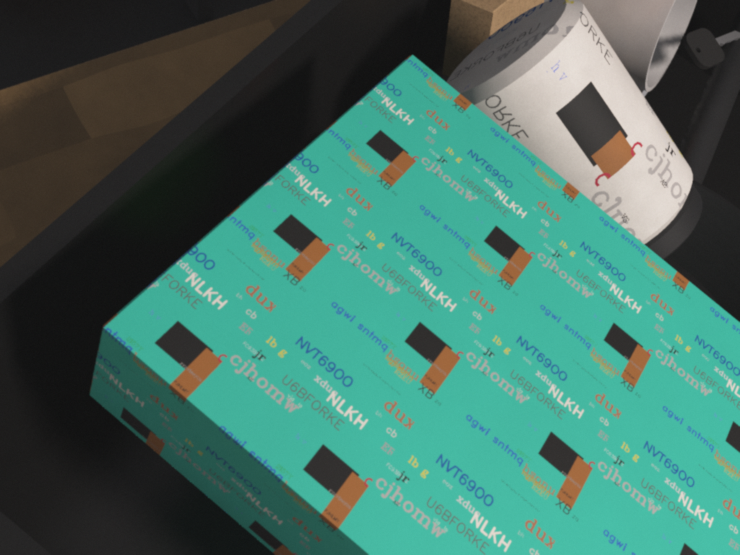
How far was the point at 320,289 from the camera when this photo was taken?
29.1 cm

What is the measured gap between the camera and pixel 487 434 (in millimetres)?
287

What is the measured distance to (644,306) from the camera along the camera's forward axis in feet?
1.126

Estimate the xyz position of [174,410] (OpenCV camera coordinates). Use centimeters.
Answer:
(-6.3, 4.3, 26.7)

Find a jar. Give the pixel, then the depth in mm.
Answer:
[584,119], 404 mm

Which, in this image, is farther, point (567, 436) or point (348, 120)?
point (348, 120)

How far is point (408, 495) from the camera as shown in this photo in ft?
0.873

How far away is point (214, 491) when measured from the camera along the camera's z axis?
0.966 ft

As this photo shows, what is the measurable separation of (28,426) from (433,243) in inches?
9.29

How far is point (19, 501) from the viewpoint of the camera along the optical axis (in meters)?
0.437

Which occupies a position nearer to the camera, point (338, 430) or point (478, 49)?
point (338, 430)

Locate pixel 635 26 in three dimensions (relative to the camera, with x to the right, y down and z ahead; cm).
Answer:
(17.3, -16.4, 54.0)

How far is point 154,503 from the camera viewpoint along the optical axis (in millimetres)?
450

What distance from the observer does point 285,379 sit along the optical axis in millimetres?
270

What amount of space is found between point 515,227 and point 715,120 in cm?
27.3

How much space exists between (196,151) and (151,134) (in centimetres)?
19.4

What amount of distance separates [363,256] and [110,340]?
3.74 inches

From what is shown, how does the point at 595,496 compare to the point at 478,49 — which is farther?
the point at 478,49
